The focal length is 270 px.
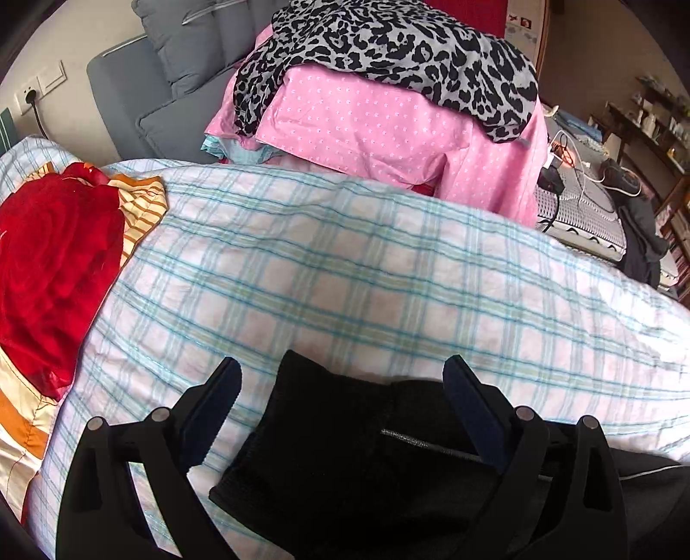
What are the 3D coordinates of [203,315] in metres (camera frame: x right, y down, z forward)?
(-0.089, 0.020, 0.155)

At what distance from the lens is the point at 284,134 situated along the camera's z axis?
44.6cm

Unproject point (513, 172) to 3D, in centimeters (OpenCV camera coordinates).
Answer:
(35.6, -23.1, 43.2)

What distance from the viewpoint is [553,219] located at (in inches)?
20.50

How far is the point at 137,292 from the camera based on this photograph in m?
0.159

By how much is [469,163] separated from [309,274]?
1.474ft

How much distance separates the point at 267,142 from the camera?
442 millimetres

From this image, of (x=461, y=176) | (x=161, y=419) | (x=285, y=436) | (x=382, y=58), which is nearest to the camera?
(x=161, y=419)

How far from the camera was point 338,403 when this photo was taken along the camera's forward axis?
0.127 m

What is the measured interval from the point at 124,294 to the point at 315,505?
19.6cm

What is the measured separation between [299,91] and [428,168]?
29.3 centimetres

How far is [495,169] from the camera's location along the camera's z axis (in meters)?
0.449

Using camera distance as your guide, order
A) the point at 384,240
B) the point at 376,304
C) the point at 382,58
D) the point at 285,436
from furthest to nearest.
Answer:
1. the point at 382,58
2. the point at 384,240
3. the point at 376,304
4. the point at 285,436

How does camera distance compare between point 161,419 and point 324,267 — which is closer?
point 161,419

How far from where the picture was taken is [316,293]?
15.7 centimetres

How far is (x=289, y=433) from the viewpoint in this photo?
0.393 ft

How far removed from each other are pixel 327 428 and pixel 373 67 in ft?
1.696

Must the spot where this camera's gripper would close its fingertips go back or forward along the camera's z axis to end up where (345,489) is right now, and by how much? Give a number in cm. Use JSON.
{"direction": "back", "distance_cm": 2.3}

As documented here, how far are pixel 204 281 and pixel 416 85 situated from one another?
0.461m

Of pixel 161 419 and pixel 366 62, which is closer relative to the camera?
pixel 161 419

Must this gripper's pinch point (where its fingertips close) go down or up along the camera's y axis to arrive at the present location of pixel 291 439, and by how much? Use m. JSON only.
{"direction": "down", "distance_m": 0.045}

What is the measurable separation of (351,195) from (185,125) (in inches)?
26.06

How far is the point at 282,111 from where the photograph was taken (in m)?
0.417

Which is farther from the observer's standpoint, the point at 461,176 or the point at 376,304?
the point at 461,176

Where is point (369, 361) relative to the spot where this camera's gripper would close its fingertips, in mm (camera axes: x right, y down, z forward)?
(15, 8, 11)

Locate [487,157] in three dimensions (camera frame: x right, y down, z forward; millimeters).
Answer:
(299, -259, 440)

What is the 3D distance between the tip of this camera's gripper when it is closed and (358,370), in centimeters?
1.8
